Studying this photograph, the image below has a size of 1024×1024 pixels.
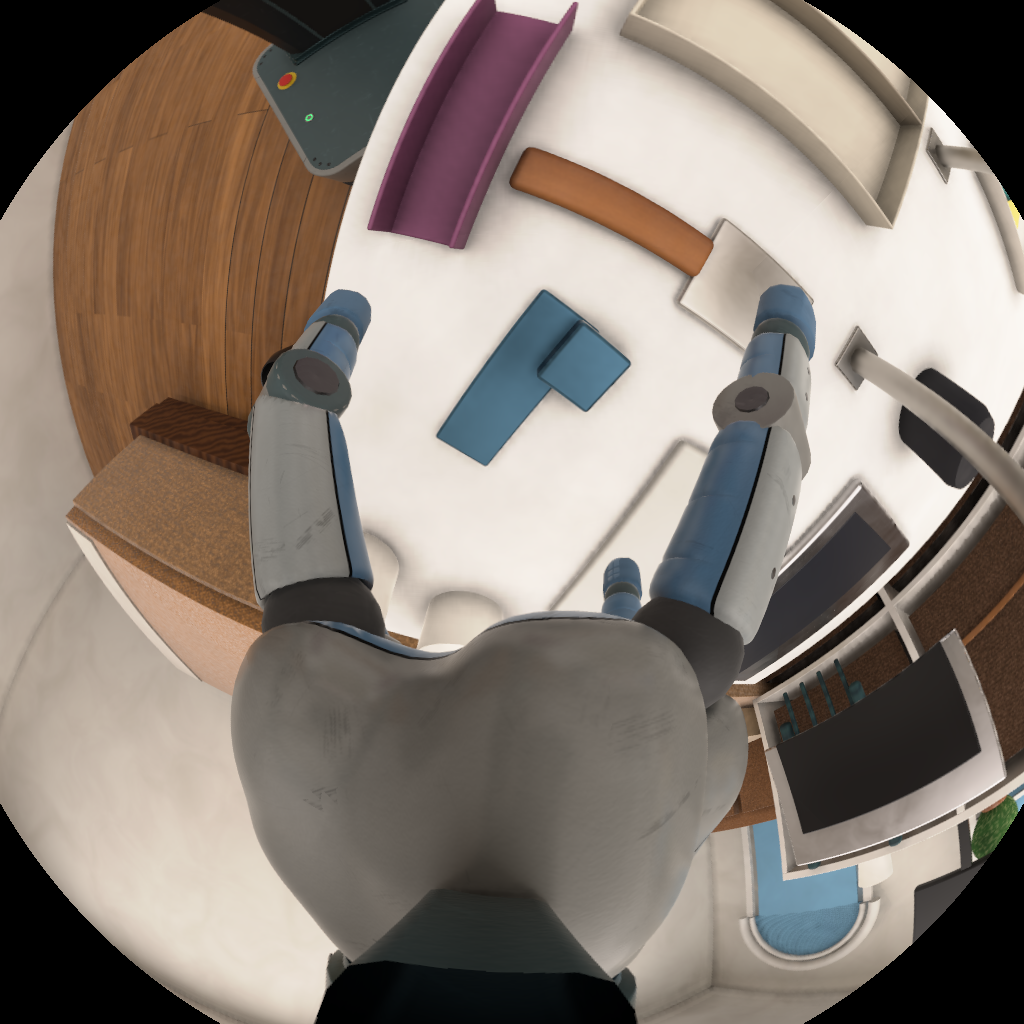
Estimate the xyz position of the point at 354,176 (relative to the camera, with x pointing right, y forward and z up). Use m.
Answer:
(-0.332, 0.455, 0.707)

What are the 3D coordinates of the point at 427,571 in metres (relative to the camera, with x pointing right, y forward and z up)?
(-0.088, 0.360, -0.062)

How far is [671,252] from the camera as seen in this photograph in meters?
0.153

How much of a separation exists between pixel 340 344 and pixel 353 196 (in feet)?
0.547

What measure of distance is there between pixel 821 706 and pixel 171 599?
6.373ft

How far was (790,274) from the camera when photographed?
0.151 metres

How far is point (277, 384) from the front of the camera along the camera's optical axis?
60 millimetres

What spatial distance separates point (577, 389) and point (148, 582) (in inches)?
42.33

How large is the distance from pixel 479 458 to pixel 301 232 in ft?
3.276

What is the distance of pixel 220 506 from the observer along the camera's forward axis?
746 mm

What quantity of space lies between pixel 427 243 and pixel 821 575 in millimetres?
538

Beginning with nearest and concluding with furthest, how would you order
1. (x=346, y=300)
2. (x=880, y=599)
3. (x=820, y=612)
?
1. (x=346, y=300)
2. (x=820, y=612)
3. (x=880, y=599)

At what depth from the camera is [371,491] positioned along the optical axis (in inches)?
11.54

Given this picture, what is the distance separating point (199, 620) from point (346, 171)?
43.10 inches

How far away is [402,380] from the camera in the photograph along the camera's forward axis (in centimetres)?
22.7

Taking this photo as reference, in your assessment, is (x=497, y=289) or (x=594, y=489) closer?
(x=497, y=289)

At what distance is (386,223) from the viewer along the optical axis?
0.145m

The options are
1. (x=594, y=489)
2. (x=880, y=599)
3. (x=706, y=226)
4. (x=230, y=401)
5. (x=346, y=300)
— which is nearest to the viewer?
(x=346, y=300)

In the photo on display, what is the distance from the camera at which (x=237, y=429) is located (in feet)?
3.029

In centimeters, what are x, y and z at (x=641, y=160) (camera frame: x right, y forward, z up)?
(7.5, 12.3, 20.4)

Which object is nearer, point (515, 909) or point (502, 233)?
point (515, 909)

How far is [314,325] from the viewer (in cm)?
8.0

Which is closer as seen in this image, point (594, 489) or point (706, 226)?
point (706, 226)
